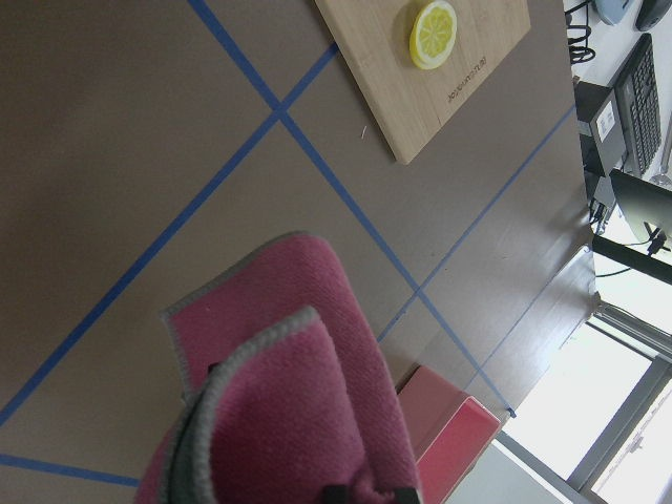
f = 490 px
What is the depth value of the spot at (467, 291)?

I'd say 82.0 cm.

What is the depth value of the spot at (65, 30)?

I'd say 31.6 cm.

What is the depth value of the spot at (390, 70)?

I'd say 48.2 cm.

